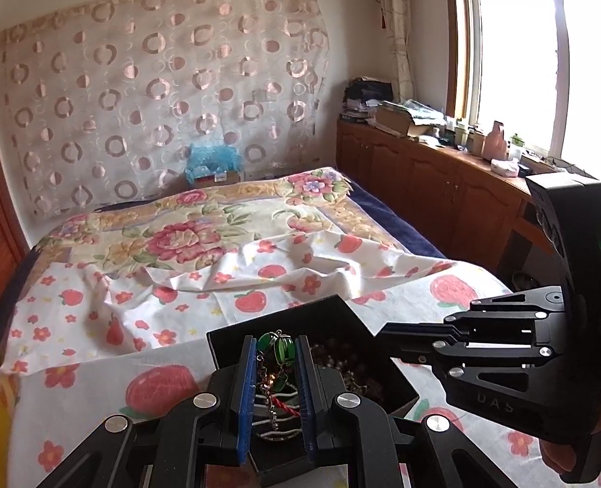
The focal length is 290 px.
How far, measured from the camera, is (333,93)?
200.3 cm

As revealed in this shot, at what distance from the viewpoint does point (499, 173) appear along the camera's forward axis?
3.681 feet

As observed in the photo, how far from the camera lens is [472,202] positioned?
125.9 centimetres

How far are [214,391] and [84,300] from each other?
32.41 inches

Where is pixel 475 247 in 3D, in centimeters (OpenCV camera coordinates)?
(89.1, -0.5, 129.1)

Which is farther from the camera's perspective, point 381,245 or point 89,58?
point 89,58

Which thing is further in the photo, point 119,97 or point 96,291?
point 119,97

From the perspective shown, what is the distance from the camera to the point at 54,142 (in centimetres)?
129.0

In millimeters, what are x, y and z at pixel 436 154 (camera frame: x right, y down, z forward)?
(732, -493, 1399)

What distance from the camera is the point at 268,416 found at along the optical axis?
189 millimetres

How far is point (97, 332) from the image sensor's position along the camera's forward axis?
0.567m

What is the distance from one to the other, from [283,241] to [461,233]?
3.216 feet

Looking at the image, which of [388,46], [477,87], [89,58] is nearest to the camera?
[89,58]

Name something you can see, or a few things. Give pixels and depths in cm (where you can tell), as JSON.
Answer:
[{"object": "blue-wrapped box", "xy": [213, 166], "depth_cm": 183.7}, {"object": "floral blanket", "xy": [201, 230], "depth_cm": 103.5}, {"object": "black jewelry box", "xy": [339, 315], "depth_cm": 26.7}, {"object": "green bead necklace", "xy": [277, 346]}]

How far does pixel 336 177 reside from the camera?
139.3 cm

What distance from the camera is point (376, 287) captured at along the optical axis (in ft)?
2.132

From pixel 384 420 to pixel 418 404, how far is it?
208 mm

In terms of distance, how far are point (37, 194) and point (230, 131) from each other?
1.450 meters
